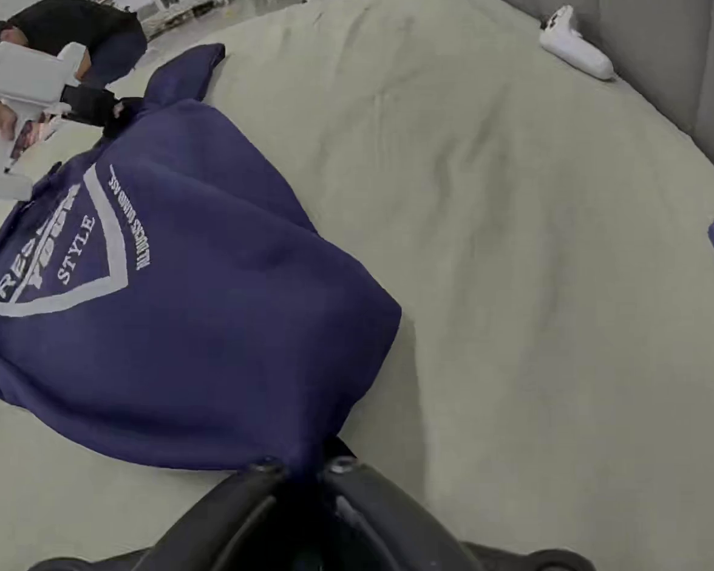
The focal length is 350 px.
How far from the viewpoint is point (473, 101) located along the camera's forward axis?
264 millimetres

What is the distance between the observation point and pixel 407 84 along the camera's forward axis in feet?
0.976

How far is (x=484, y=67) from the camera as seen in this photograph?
298mm

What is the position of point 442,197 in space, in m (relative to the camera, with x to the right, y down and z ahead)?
(0.054, -0.054, 0.207)

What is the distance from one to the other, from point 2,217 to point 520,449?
2.705 feet

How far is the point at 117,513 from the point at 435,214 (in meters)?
0.252

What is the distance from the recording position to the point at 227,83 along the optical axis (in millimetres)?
404

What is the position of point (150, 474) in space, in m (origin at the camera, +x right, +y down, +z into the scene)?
(-0.105, 0.101, 0.142)

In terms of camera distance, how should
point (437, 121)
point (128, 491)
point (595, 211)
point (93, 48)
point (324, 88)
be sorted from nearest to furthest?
point (128, 491) → point (595, 211) → point (437, 121) → point (324, 88) → point (93, 48)

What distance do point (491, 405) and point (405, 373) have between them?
41 millimetres

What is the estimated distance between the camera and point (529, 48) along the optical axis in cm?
31.7

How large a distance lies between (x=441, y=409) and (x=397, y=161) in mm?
167

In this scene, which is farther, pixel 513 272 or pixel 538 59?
pixel 538 59

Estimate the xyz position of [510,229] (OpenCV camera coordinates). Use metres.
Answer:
(0.088, -0.031, 0.186)

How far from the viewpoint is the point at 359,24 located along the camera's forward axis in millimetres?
449

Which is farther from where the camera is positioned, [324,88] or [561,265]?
[324,88]

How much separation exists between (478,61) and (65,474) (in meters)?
0.506

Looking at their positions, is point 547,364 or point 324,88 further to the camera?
point 324,88

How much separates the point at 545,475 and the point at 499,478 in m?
0.021

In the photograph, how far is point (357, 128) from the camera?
267 millimetres

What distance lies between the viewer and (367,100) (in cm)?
29.1

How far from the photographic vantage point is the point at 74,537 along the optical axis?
0.119 metres

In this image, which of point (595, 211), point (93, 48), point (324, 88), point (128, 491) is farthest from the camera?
point (93, 48)
